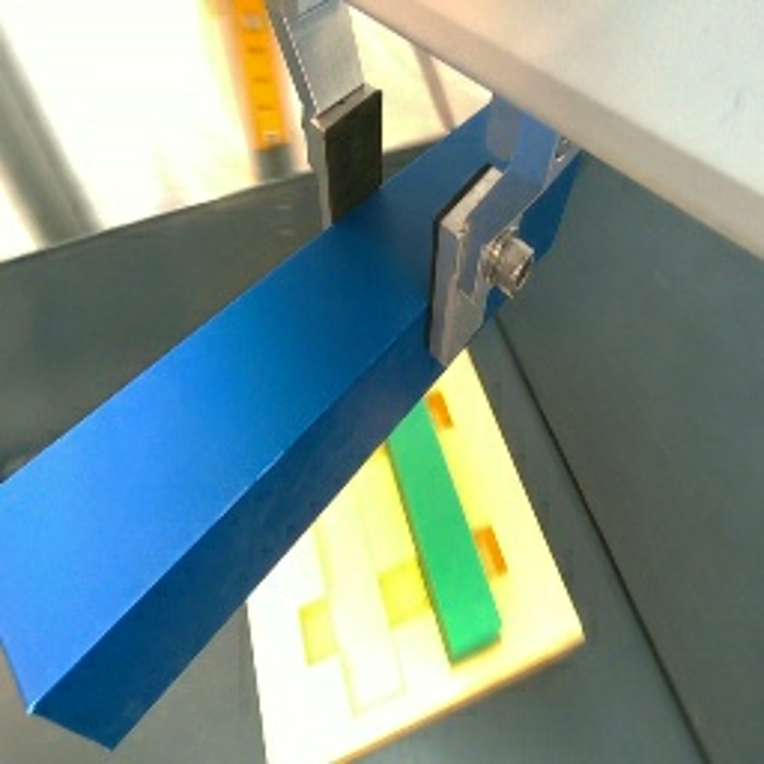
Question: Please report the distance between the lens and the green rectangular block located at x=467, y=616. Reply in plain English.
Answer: The green rectangular block located at x=467, y=616 sits about 314 mm away.

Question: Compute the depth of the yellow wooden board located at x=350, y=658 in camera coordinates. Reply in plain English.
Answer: About 329 mm.

